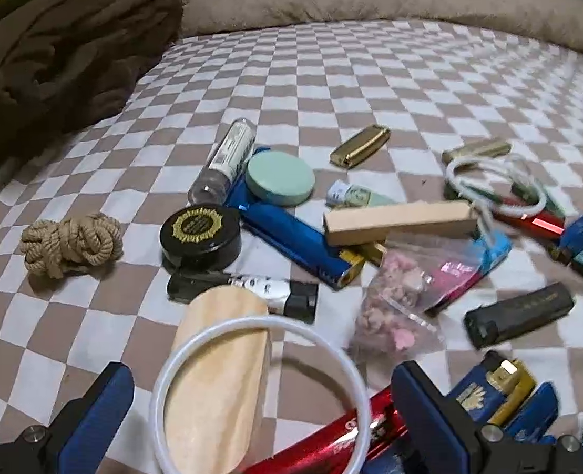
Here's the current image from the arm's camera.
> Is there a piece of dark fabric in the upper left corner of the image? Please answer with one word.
Yes
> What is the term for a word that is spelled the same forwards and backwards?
A palindrome
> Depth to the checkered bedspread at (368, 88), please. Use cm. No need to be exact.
37
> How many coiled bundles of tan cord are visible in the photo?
There is one coiled bundle of tan cord.
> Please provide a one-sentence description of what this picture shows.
The picture shows an assortment of small objects, many of them elongated and some of them round, scattered on a checkered cloth, with dark gripper fingers visible at the bottom edge.
